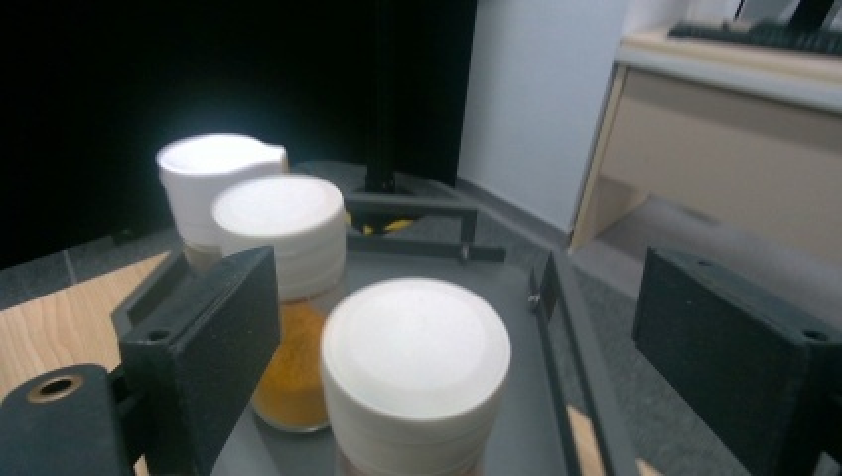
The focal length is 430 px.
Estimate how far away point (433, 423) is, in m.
0.117
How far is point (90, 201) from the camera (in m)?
1.353
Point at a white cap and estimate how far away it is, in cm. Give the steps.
Pixel: (279, 213)
Edges: (219, 237), (344, 237)
Apparent size = 344 - 219 = 125 px
Actual size ≈ 5.9 cm
Distance from the camera = focal length * actual size / apparent size = 430 * 5.9 / 125 = 20.3 cm
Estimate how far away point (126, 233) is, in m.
1.506
